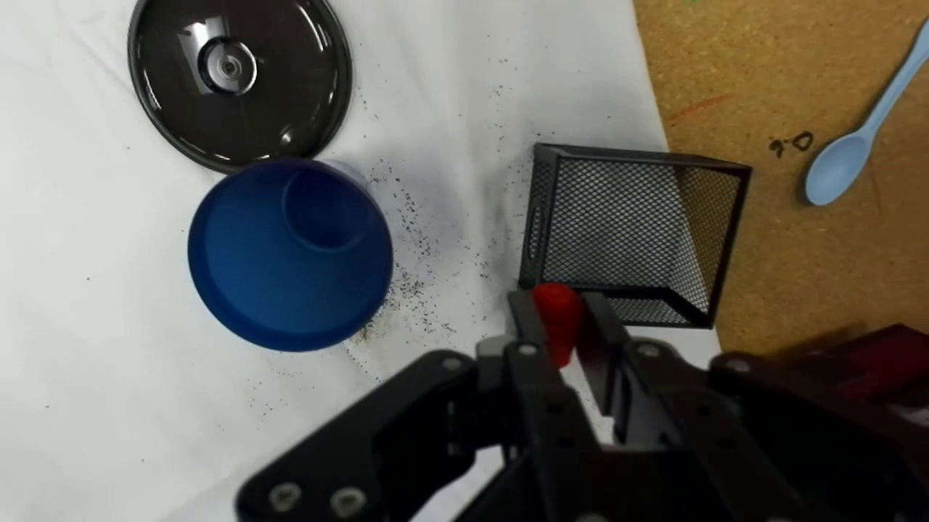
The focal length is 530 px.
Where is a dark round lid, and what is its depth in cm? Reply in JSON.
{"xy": [240, 62], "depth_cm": 30.1}
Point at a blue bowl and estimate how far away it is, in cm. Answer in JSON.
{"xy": [288, 240], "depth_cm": 31.9}
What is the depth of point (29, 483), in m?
0.378
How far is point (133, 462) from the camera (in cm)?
38.0
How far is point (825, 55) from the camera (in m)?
0.340
